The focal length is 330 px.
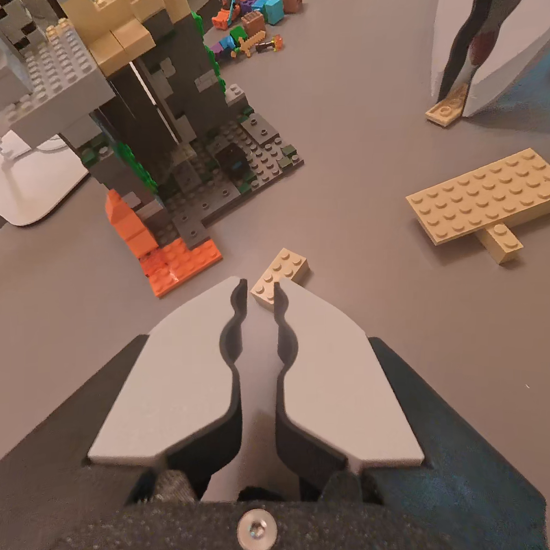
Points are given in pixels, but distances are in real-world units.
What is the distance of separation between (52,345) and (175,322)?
6.32 inches

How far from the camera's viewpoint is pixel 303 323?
0.100 m

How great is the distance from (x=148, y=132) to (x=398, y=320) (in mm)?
214

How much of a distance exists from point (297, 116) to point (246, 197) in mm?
81

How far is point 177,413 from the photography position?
0.222 ft

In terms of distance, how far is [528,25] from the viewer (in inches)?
6.84

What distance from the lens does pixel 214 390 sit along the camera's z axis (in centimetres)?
7.4

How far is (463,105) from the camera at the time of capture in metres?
0.215

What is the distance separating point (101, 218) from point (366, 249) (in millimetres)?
202

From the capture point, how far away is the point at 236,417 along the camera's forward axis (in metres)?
0.070

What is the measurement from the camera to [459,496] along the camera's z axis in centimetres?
5.6

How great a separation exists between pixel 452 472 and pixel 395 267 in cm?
12.7

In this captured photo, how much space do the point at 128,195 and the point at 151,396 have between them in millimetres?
163

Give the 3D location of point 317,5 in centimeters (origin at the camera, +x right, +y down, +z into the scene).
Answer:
(3.7, -25.0, 33.4)

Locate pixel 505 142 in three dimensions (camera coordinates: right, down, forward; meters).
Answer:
(0.130, -0.074, 0.200)

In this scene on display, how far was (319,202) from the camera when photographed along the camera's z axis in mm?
211

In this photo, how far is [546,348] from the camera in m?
0.140

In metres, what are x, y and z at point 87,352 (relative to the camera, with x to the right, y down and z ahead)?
(-0.117, 0.048, 0.195)
